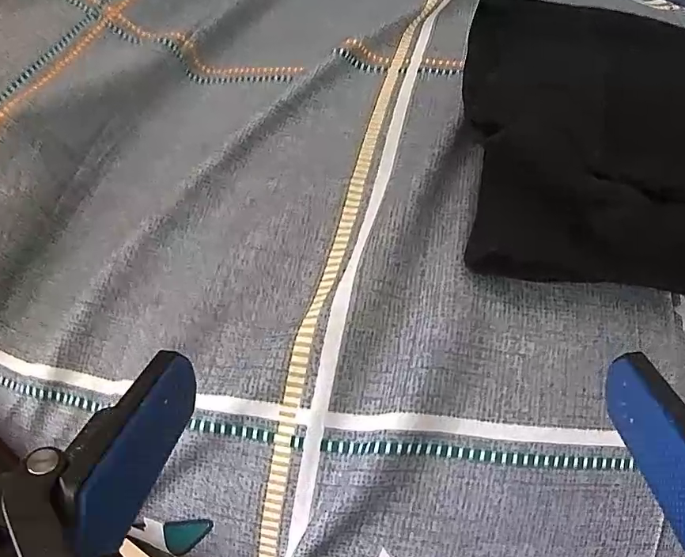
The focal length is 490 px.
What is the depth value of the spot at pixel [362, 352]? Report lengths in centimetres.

Around 18.2 cm.

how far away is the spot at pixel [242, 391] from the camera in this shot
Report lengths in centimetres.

Looks like 18.2 cm.

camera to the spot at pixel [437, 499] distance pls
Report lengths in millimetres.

Around 164 mm.

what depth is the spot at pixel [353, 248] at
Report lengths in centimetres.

I'd estimate 20.2 cm.

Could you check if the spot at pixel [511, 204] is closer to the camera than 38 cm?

Yes.

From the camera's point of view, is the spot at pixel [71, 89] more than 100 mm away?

Yes.

